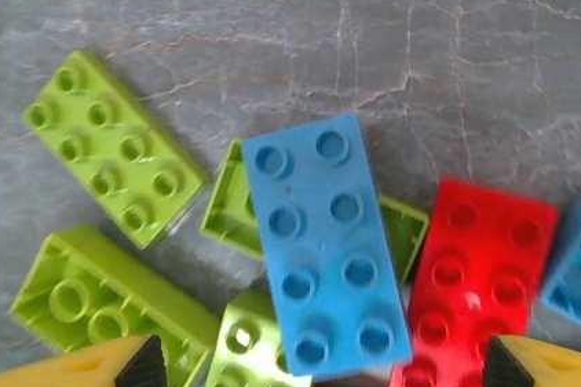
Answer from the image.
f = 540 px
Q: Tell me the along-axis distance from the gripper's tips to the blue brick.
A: 44 millimetres
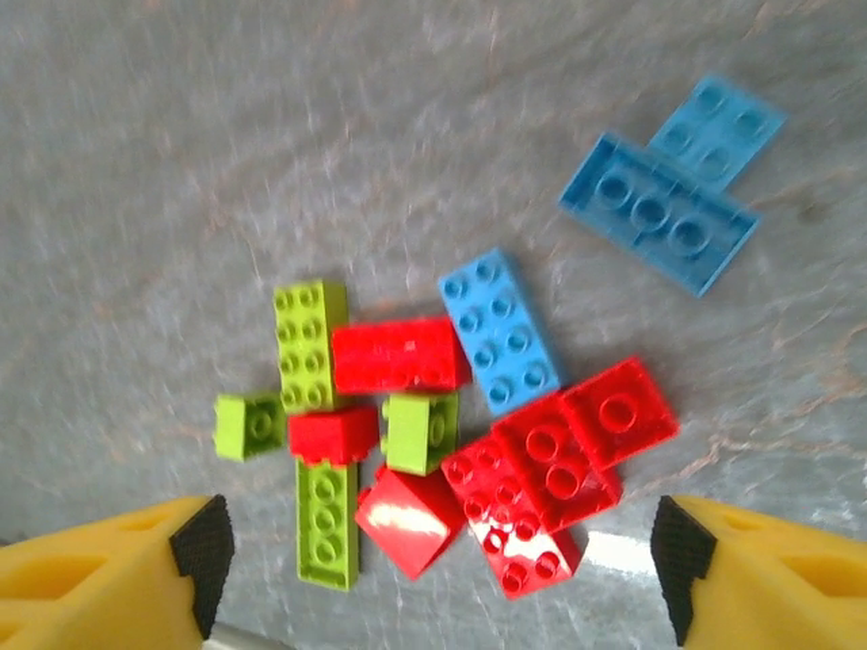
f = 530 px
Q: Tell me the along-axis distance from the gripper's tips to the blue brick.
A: 127 millimetres
